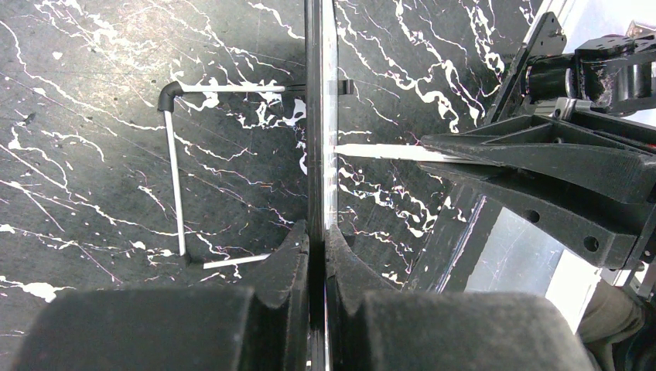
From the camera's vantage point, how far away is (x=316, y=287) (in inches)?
4.55

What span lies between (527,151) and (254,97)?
8.41 inches

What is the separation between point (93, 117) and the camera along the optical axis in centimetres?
23.8

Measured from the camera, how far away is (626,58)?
368 millimetres

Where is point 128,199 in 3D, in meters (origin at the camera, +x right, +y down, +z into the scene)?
(-0.150, 0.008, 0.258)

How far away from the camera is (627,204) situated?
0.162 metres

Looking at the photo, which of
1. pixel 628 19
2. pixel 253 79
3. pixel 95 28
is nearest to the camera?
pixel 95 28

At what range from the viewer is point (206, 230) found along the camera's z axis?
29.2cm

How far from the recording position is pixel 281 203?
325 mm

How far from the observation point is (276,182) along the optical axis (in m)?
0.318

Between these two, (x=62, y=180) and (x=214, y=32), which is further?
(x=214, y=32)

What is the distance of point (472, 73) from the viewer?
1.409ft

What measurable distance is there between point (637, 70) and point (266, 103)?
406 mm

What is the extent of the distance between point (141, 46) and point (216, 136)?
0.279 ft

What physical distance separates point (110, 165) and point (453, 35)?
392 millimetres

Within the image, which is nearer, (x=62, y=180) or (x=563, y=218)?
(x=563, y=218)

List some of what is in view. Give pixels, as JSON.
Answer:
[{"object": "whiteboard", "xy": [321, 93]}]

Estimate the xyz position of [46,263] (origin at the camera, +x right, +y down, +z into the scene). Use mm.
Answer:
(-199, 54, 239)
